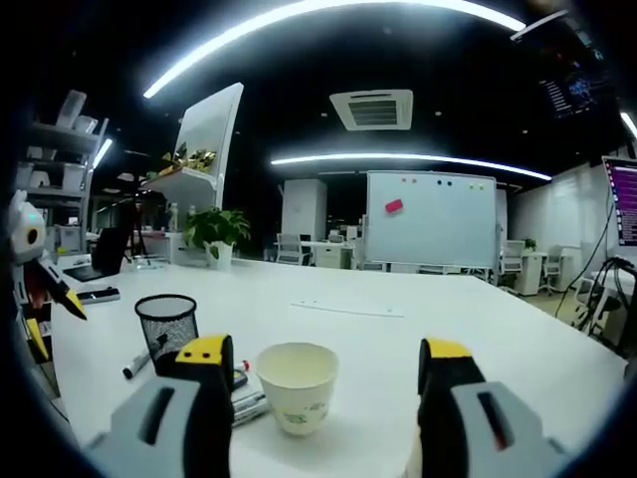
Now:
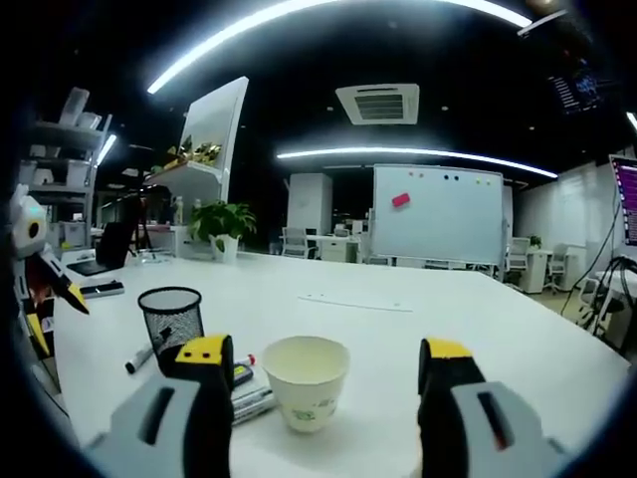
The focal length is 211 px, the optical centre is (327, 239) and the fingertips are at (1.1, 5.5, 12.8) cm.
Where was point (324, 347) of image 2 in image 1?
[315, 353]
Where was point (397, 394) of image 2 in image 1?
[390, 399]
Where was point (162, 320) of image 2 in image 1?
[159, 326]
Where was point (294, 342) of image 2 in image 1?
[286, 348]
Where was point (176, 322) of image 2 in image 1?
[172, 328]
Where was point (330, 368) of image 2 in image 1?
[321, 373]
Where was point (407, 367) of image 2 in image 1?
[399, 372]
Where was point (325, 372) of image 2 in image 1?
[316, 377]
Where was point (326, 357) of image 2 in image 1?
[318, 362]
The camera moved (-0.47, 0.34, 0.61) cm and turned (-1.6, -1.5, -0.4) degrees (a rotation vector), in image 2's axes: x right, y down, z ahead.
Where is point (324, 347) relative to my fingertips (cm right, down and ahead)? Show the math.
In image 1: (315, 353)
Lens distortion: too large to triangulate
Depth by eye ≈ 17.5 cm
Right of the camera ≈ -0.3 cm
Down from the camera ≈ 9.9 cm
From the fingertips = (right, down, depth) - fingertips = (-0.3, 9.9, 17.5) - (1.1, 5.5, 12.8) = (-1.4, 4.4, 4.7) cm
Between the fingers? no
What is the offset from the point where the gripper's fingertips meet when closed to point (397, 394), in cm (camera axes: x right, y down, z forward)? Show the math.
In image 1: (390, 399)
Lens distortion: too large to triangulate
Depth by eye ≈ 18.6 cm
Right of the camera ≈ 8.2 cm
Down from the camera ≈ 18.2 cm
From the fingertips = (right, down, depth) - fingertips = (8.2, 18.2, 18.6) - (1.1, 5.5, 12.8) = (7.1, 12.7, 5.8) cm
Between the fingers? no
